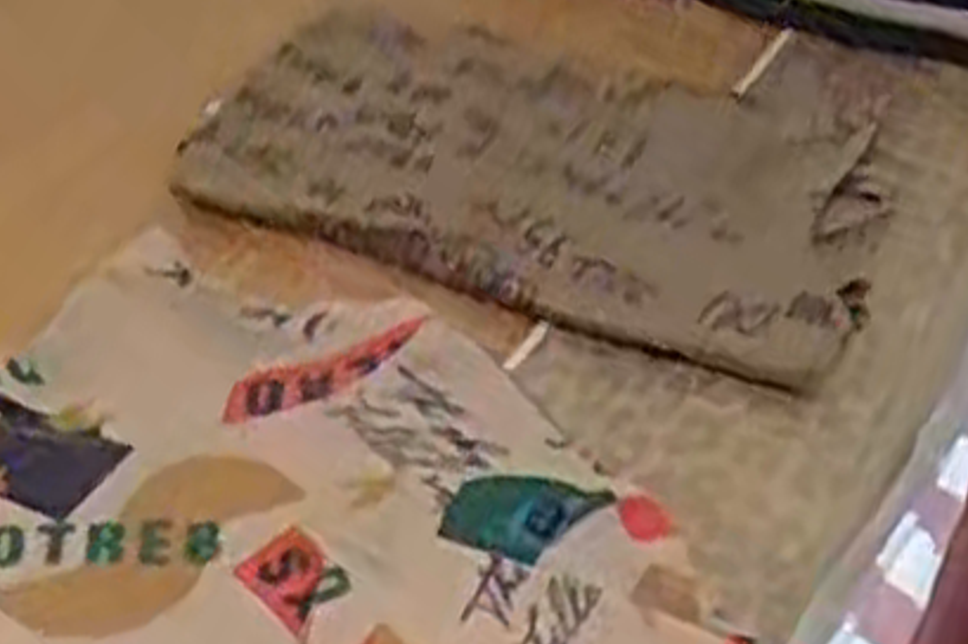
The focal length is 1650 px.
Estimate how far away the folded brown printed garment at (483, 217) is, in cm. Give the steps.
Edge pixels: (201, 115), (861, 281)
Actual size ≈ 25.8 cm
Apparent size = √((861 − 201)² + (281 − 115)²) = 681 px
Distance from the camera = focal length × actual size ÷ apparent size = 1650 × 25.8 ÷ 681 = 62.5 cm
